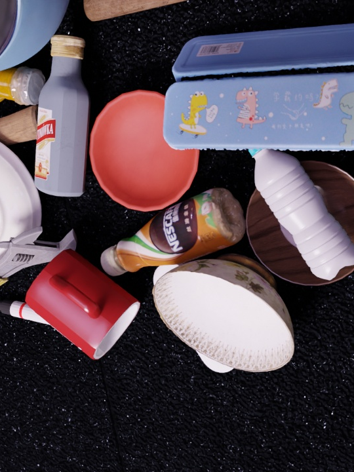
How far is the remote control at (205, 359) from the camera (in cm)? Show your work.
Edge pixels: (161, 265), (217, 372)
Real span across the line of sight ≈ 13.2 cm
Apparent span = √((217 - 161)² + (372 - 265)²) = 121 px
Focal length ≈ 600 px
Depth = focal length × real span / apparent span = 600 × 13.2 / 121 = 65.5 cm
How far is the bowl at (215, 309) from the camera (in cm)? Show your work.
Edge pixels: (170, 270), (288, 362)
Real span across the line of sight ≈ 14.8 cm
Apparent span = √((288 - 170)² + (362 - 270)²) = 150 px
Depth = focal length × real span / apparent span = 600 × 14.8 / 150 = 59.2 cm
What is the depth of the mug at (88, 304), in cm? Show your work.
Edge pixels: (42, 270), (122, 334)
Real span across the line of sight ≈ 11.0 cm
Apparent span = √((122 - 42)² + (334 - 270)²) = 102 px
Depth = focal length × real span / apparent span = 600 × 11.0 / 102 = 64.7 cm
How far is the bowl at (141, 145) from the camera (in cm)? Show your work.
Edge pixels: (144, 90), (144, 211)
Real span across the line of sight ≈ 12.6 cm
Apparent span = 211 - 90 = 121 px
Depth = focal length × real span / apparent span = 600 × 12.6 / 121 = 62.5 cm
